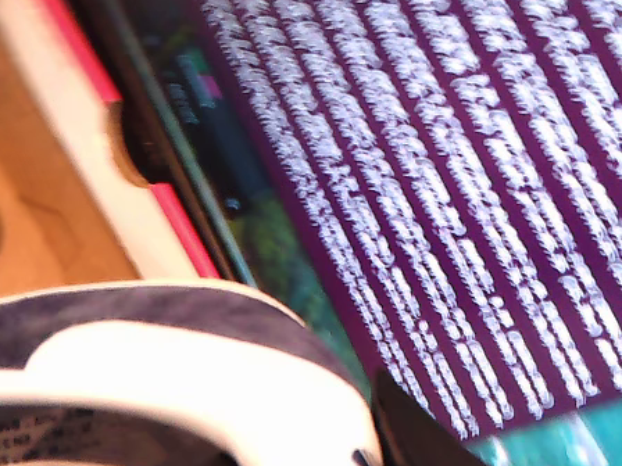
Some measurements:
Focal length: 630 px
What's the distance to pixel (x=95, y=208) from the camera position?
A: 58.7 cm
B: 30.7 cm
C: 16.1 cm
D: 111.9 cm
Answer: B: 30.7 cm
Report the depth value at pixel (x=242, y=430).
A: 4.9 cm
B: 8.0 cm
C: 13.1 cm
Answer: B: 8.0 cm
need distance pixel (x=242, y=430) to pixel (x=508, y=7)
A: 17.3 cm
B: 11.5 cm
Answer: A: 17.3 cm
